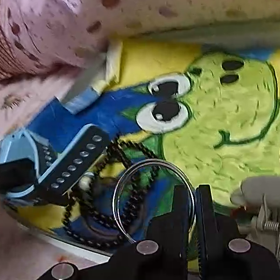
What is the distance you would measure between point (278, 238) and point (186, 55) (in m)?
0.244

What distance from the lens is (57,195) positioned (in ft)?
0.580

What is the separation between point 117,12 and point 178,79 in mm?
100

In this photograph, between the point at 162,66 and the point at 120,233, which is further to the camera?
the point at 162,66

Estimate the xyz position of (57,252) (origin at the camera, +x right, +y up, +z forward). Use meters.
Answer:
(-0.070, -0.091, 0.201)

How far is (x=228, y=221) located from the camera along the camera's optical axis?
0.094m

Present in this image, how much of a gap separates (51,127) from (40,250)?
12.4 centimetres

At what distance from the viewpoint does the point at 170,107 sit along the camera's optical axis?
0.268 meters

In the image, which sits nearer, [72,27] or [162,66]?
[72,27]

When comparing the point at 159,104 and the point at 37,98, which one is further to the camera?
the point at 37,98

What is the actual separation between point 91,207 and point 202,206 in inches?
4.97

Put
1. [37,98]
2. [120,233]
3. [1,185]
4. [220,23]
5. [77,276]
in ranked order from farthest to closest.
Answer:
1. [37,98]
2. [220,23]
3. [120,233]
4. [1,185]
5. [77,276]

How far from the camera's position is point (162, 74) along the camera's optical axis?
30.9 centimetres

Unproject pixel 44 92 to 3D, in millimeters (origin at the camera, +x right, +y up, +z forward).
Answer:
(-141, 66, 378)

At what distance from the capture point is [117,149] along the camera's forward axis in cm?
24.5

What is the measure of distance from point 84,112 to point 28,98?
152mm

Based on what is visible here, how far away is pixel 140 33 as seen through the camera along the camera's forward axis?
1.014 feet

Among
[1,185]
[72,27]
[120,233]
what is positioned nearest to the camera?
[1,185]

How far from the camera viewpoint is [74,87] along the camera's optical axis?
1.014 feet

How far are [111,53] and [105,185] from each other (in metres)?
0.176

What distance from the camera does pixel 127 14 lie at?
26.4 cm

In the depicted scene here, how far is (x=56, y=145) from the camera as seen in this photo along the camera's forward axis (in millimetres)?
274

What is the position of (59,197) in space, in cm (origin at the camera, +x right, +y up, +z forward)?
(-5.6, -3.9, 17.8)
